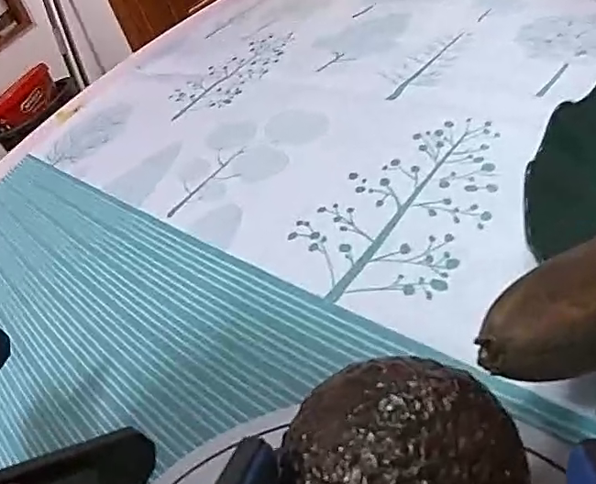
pixel 270,89 camera distance: 37.9 centimeters
pixel 275,19 distance to camera: 49.6 centimeters
pixel 559,17 distance from pixel 480,447: 34.1 centimeters
